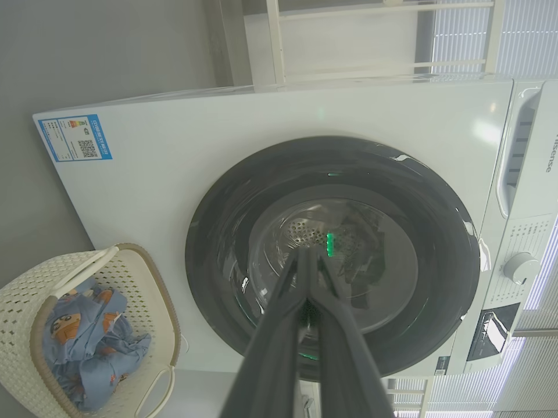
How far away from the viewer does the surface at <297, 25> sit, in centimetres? 113.8 cm
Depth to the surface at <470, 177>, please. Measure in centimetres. 39.3 cm
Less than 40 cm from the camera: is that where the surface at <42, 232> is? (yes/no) no
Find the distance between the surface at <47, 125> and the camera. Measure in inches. 19.1 in
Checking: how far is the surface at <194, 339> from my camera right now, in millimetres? 639 mm
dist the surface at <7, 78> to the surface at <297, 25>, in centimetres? 97.9 cm
